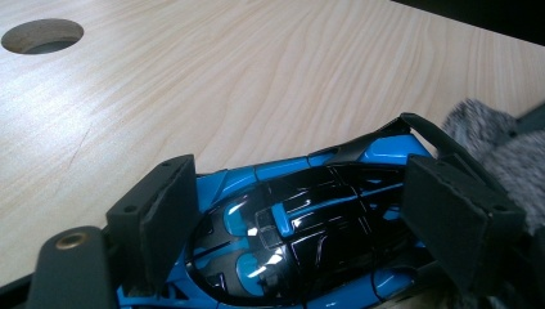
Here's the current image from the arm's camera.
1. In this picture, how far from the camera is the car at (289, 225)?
3.5in
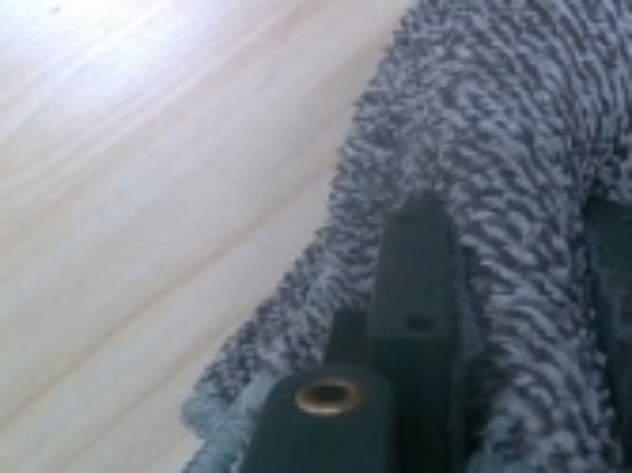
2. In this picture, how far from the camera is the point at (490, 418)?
3.1in
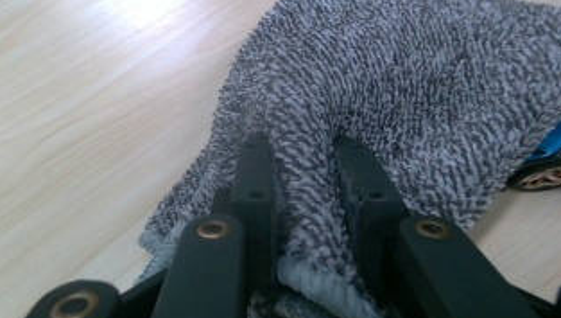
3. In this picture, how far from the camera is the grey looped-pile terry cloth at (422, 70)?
4.7in
